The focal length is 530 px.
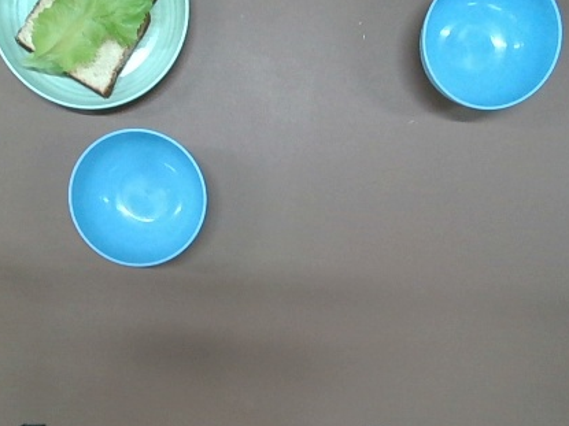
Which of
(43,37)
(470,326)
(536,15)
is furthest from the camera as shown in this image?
(470,326)

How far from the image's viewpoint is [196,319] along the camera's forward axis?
1.900 feet

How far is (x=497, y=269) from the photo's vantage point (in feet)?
1.982

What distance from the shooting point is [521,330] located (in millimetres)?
613

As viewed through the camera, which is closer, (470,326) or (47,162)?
(47,162)

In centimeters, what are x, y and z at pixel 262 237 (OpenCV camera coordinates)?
(-2.5, 2.7, 57.8)

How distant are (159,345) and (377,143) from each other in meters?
0.326

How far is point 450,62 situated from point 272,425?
44.0 centimetres

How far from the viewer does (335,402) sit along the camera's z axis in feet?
1.971

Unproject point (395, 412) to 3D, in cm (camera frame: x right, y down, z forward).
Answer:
(12.6, 22.9, 60.8)

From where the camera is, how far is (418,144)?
585 mm

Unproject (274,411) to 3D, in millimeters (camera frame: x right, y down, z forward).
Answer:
(-11, 227, 596)

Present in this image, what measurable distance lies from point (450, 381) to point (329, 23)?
416mm

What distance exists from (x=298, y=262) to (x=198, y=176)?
0.483 ft

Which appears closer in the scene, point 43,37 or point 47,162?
point 43,37

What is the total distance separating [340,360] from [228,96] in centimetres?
31.6

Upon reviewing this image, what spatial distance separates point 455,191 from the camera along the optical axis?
0.592 meters

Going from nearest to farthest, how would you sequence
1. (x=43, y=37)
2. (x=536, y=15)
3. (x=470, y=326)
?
1. (x=43, y=37)
2. (x=536, y=15)
3. (x=470, y=326)

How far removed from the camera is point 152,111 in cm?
55.8

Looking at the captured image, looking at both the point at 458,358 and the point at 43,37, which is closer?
the point at 43,37

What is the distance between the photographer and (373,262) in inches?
23.27

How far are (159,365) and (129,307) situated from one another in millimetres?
74

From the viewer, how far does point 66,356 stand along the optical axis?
1.869 ft
